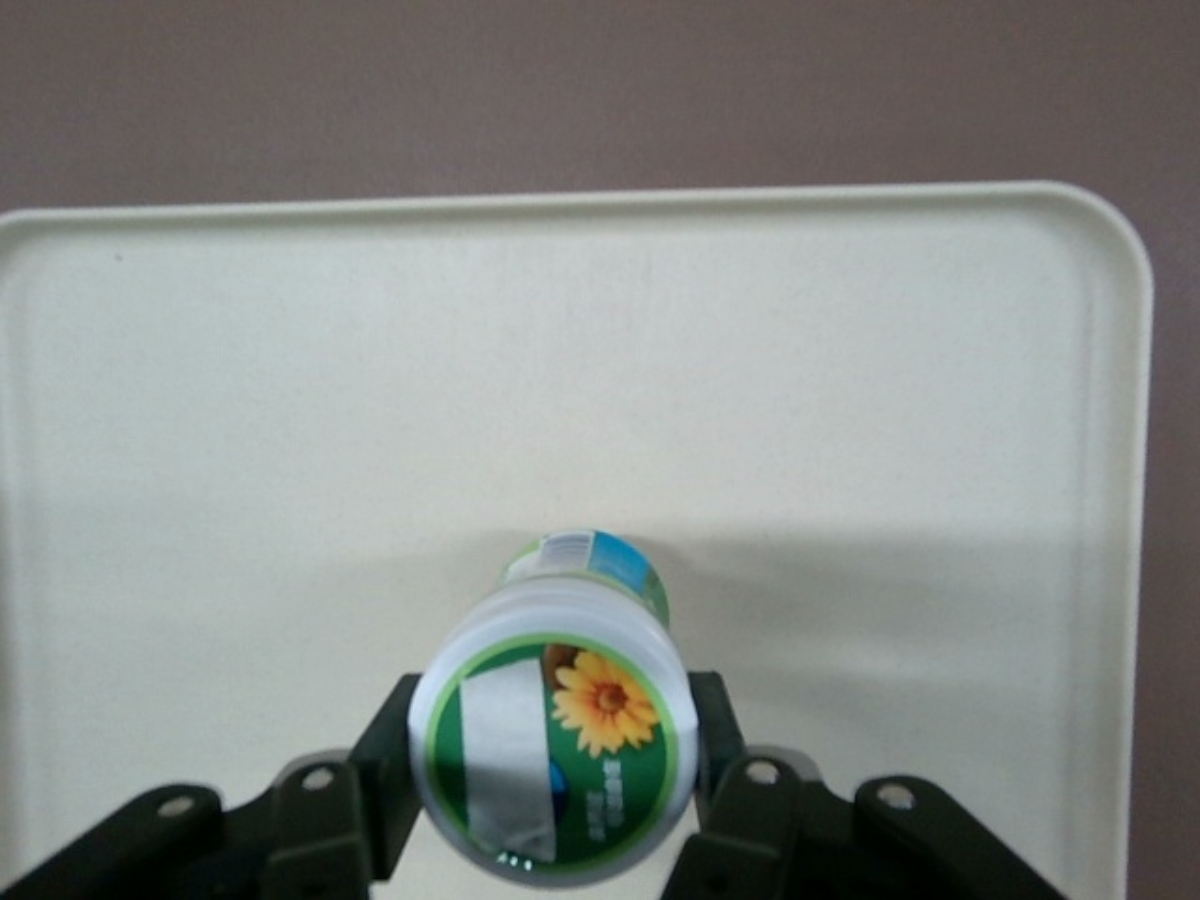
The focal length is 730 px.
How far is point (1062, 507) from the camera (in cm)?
22.9
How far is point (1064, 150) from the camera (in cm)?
22.4
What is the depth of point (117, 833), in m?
0.094
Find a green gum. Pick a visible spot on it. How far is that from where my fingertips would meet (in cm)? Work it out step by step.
Where the fingertips would meet: at (563, 699), depth ≈ 15.5 cm
Green gum: at (554, 750), depth ≈ 12.9 cm
Ahead = object depth − fingertip depth = 12.9 − 15.5 = -2.6 cm
Right of the fingertips ≈ 0.0 cm
Down from the fingertips ≈ 0.0 cm
Total distance = √(ahead² + right² + down²) = √((-2.6)² + 0.0² + 0.0²) = 2.6 cm
